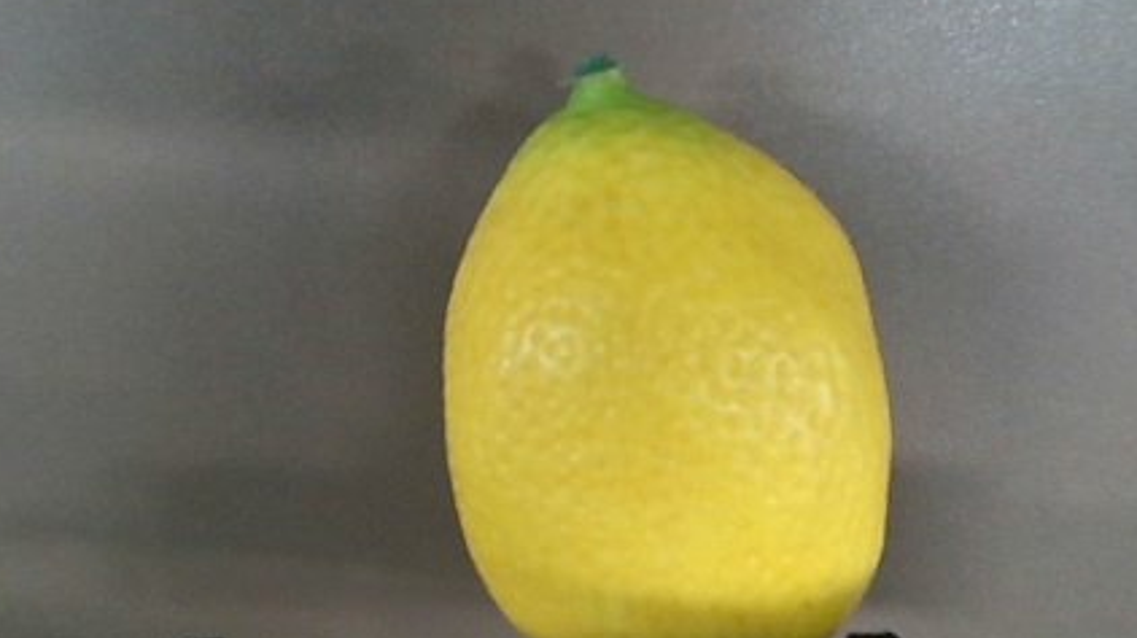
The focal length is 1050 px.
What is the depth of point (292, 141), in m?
0.170
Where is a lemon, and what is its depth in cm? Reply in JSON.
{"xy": [666, 402], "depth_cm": 12.2}
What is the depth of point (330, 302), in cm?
17.7
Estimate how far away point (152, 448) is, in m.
0.186
